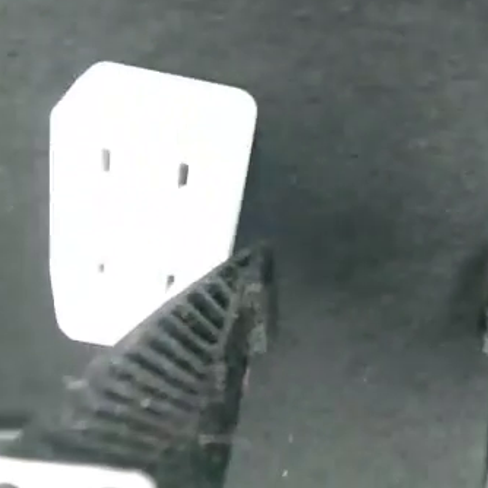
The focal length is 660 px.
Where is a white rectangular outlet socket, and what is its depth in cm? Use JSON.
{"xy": [151, 148], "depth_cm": 11.3}
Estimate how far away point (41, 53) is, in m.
0.115
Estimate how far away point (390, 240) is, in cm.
12.8
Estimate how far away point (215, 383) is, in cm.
9.9
